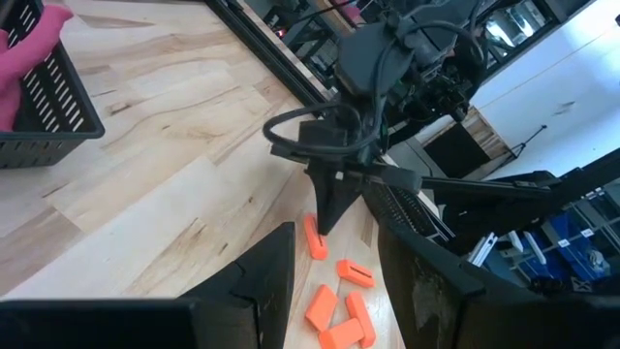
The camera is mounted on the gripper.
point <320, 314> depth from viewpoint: 12.4 in
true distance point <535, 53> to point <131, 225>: 184.3 in
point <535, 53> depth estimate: 145.1 in
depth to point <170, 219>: 10.6 in
